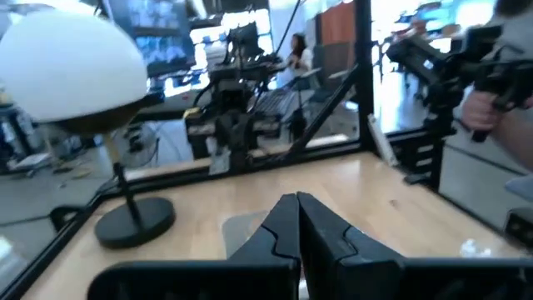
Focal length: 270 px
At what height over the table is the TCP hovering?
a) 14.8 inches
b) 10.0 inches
b
